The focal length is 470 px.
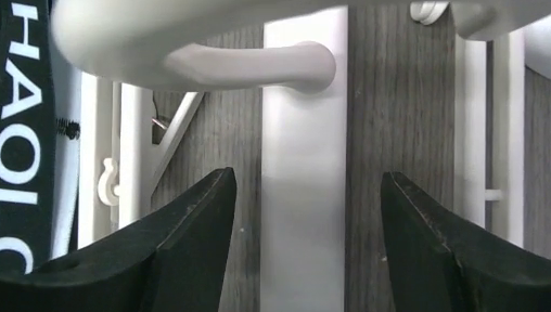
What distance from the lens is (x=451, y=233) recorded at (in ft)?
0.299

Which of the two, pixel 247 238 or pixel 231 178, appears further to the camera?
pixel 247 238

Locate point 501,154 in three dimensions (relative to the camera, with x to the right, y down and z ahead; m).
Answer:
(0.070, 0.000, 0.139)

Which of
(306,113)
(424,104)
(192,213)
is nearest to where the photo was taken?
(192,213)

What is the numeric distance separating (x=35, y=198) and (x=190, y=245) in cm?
9.0

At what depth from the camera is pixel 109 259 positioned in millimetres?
82

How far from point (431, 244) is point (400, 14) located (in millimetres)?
102

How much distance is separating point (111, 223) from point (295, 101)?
0.068 m

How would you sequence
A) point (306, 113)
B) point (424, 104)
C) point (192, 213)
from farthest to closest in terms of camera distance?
1. point (424, 104)
2. point (306, 113)
3. point (192, 213)

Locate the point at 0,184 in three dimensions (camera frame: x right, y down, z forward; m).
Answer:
(-0.093, 0.009, 0.167)

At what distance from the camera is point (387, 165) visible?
168 mm

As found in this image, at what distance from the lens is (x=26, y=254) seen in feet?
0.553

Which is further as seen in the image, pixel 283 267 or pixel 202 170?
pixel 202 170

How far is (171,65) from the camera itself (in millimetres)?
71

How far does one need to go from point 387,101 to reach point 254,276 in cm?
8.0

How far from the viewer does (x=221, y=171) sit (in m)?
0.147

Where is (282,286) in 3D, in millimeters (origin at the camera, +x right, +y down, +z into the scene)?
(3, 41, 150)

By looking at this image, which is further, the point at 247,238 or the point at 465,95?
the point at 247,238

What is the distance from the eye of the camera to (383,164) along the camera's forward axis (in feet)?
0.551

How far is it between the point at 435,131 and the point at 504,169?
0.107 ft

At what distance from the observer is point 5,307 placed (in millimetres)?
49

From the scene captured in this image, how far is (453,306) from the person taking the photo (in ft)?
0.245

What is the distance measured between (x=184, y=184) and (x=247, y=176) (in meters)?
0.023
